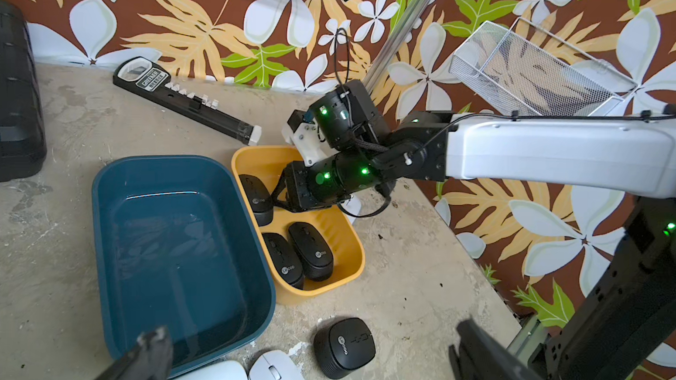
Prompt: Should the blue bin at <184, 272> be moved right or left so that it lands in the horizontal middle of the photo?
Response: Right.

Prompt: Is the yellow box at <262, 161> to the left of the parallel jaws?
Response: Yes.

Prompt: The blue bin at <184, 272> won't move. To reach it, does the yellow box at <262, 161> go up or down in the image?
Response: Down.

